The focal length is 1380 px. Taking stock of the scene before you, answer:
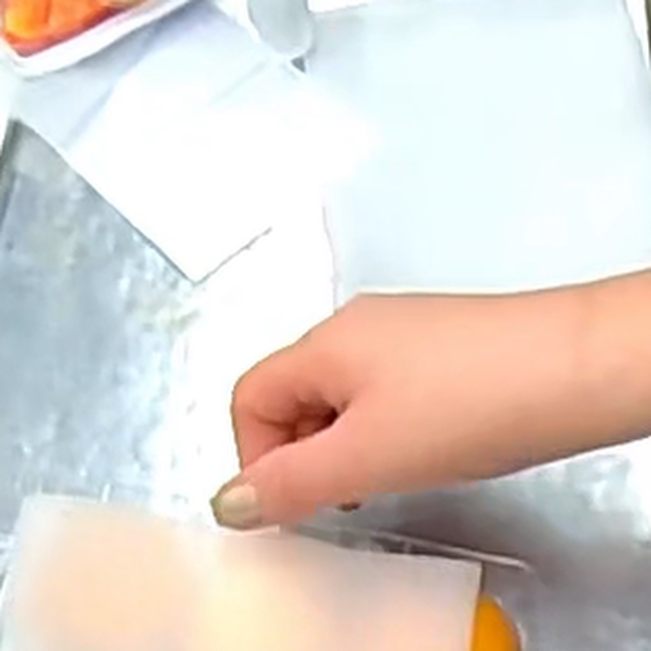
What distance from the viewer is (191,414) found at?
535mm

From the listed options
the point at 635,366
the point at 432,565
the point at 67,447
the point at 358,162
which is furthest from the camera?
the point at 358,162

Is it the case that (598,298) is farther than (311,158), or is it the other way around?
(311,158)

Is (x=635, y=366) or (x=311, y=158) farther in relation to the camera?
(x=311, y=158)

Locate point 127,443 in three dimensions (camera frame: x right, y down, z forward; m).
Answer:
(-0.076, 0.045, 0.529)

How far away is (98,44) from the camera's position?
621mm

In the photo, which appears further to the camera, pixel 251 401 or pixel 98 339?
pixel 98 339

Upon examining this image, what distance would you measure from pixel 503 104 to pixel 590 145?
0.047m

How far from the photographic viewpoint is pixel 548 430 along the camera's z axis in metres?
0.394

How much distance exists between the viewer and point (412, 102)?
60.9cm

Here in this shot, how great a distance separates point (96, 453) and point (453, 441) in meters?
0.180

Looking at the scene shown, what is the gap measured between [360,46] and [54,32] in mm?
144

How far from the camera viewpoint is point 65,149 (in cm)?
59.9

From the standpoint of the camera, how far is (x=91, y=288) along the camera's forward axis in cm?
56.4

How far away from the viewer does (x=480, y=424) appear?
1.293 ft

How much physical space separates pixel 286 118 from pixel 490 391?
0.832ft

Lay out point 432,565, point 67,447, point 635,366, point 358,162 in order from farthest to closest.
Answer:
1. point 358,162
2. point 67,447
3. point 432,565
4. point 635,366

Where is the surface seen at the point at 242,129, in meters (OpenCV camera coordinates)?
(-0.037, -0.087, 0.609)

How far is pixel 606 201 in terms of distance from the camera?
56.0cm

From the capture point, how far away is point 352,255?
1.856ft

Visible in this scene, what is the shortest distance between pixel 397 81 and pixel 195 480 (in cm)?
20.9

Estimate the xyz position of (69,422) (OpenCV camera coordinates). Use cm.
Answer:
(-9.9, 3.7, 53.3)

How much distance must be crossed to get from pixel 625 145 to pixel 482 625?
0.749ft
